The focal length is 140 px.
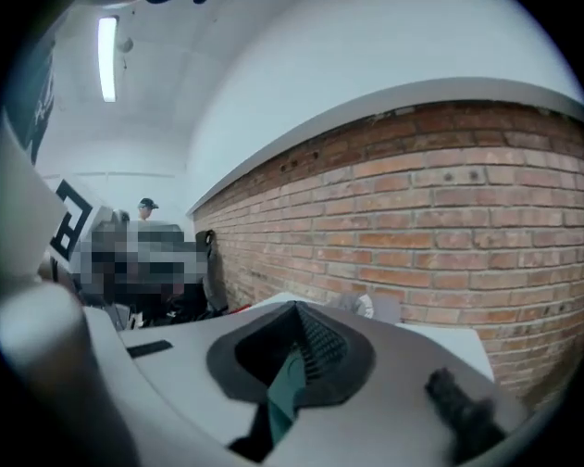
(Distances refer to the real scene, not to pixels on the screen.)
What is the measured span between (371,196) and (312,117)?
32.4cm

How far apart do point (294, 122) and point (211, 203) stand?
4.525 ft

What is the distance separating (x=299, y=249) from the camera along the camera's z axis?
62.6 centimetres

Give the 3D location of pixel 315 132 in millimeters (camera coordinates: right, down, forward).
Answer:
(84, -381, 454)

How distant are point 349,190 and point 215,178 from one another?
3.049 ft

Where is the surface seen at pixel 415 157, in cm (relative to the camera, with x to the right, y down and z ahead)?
(36.6, -22.7, 30.4)

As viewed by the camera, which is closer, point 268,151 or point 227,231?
point 268,151

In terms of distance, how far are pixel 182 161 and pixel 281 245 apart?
103.60 inches

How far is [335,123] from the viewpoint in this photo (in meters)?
0.399

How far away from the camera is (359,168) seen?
42.6 centimetres

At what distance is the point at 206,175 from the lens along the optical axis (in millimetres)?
1070

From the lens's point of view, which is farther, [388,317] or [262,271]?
[262,271]

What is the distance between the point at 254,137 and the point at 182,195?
2278 millimetres

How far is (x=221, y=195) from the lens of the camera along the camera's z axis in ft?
4.015

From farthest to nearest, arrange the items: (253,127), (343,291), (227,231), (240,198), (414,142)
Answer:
1. (227,231)
2. (240,198)
3. (253,127)
4. (343,291)
5. (414,142)

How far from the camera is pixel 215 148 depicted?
2.991 ft

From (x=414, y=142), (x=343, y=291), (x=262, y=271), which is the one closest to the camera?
(x=414, y=142)

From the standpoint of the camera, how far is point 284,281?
0.702m

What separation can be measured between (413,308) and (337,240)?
13.68 inches

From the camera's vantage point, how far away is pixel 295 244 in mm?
638

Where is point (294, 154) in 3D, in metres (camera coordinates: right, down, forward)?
(0.011, -0.375, 0.611)

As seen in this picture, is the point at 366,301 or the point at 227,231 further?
the point at 227,231

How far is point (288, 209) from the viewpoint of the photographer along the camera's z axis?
26.00 inches
